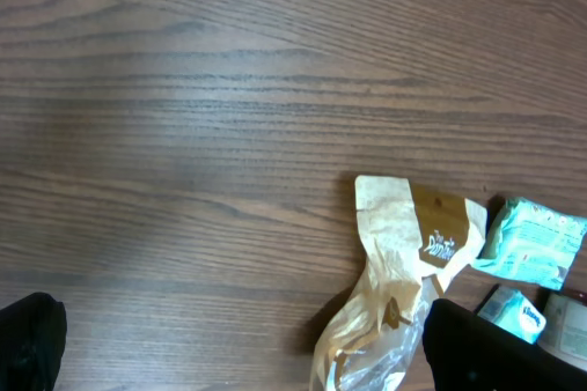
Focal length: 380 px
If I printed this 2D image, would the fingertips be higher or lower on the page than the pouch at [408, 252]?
Lower.
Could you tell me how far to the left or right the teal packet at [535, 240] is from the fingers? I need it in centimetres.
Right: 26.9 cm.
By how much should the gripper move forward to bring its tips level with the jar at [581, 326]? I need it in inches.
About 7.2 in.
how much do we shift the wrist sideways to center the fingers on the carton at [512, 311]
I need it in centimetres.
Right: 25.7 cm.
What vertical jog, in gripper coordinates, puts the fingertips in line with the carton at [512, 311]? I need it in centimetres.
Down: 19.1 cm.
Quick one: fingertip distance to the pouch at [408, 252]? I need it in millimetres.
About 218 mm.
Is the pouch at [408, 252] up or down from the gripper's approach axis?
Down.
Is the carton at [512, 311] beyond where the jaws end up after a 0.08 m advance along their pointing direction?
Yes.
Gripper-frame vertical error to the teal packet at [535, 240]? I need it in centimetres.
Down: 12.3 cm.
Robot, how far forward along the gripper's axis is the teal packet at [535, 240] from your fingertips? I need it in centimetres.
About 21.2 cm.
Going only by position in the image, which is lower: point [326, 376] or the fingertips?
Point [326, 376].
